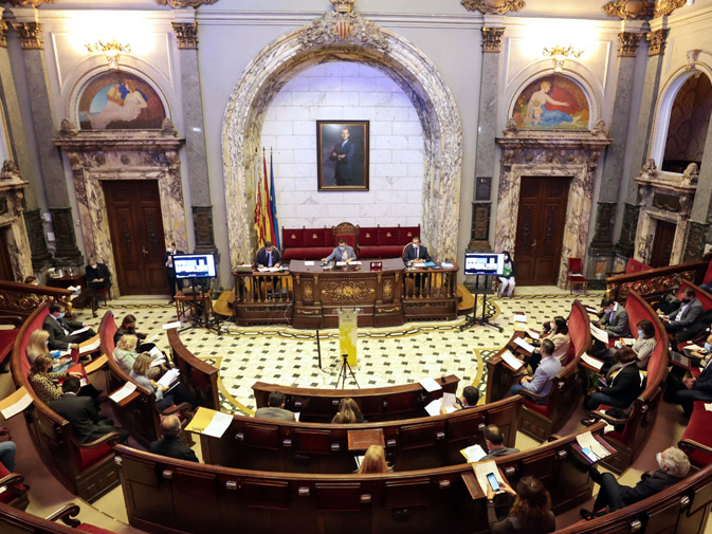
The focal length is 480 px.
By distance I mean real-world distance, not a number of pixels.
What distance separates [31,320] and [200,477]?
186 inches

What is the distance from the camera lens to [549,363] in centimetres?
570

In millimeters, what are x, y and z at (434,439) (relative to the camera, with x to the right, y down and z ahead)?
(823, 1808, 4981)

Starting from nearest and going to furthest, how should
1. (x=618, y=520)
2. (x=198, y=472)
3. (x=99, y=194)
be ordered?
1. (x=618, y=520)
2. (x=198, y=472)
3. (x=99, y=194)

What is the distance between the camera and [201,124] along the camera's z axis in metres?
10.5

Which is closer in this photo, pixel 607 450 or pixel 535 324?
pixel 607 450

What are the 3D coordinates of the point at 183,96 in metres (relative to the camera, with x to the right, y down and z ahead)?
(-3.73, -3.69, 10.34)

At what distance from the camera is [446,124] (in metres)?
10.9

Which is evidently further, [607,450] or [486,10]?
[486,10]

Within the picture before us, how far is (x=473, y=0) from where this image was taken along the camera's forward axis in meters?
10.0

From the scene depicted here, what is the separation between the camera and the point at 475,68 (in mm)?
10592

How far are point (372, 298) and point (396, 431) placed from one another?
16.1 ft

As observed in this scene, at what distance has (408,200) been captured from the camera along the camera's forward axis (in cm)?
1289

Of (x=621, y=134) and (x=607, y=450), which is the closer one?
(x=607, y=450)

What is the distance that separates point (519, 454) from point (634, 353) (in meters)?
2.35

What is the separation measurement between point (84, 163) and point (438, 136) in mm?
8029

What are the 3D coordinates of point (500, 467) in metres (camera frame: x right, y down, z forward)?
(1.21, 1.68, 3.97)

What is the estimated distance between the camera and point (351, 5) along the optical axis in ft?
32.8

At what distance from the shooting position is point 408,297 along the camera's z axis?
32.1ft

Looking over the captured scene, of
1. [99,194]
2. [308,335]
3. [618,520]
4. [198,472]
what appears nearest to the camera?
[618,520]

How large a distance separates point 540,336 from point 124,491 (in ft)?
18.9

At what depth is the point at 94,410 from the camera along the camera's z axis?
16.8 feet

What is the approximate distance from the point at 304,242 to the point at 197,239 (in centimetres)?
279
